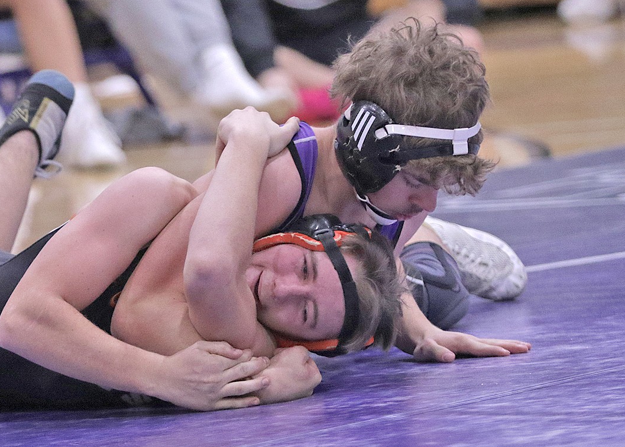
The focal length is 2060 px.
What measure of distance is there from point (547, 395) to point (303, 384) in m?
0.56

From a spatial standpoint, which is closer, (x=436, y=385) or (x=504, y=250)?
(x=436, y=385)

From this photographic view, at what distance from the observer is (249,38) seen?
11652mm

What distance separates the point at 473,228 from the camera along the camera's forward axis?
20.7ft

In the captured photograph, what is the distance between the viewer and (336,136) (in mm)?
3888

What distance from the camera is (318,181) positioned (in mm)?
3916

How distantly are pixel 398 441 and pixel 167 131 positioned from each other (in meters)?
9.92

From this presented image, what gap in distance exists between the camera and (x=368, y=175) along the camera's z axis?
3.73 m

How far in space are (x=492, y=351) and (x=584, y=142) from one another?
6.10m

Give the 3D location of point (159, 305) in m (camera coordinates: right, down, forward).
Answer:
(-0.26, 0.14, 3.49)

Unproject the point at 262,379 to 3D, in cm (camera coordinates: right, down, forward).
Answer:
(-8, 25, 336)

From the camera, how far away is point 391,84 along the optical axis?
12.0 ft

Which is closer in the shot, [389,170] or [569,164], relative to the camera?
[389,170]

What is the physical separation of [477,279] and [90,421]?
5.46ft

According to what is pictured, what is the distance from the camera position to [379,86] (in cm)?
370

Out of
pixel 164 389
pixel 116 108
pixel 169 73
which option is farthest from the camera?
pixel 116 108

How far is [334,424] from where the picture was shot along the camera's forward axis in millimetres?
2948

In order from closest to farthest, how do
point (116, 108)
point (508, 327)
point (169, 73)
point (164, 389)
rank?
point (164, 389)
point (508, 327)
point (169, 73)
point (116, 108)

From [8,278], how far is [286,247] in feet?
1.95

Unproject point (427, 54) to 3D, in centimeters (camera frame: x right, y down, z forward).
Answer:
(21, -30, 371)

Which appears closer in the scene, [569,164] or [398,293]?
[398,293]

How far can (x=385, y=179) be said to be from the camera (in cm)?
374

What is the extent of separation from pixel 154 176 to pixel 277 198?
272 millimetres
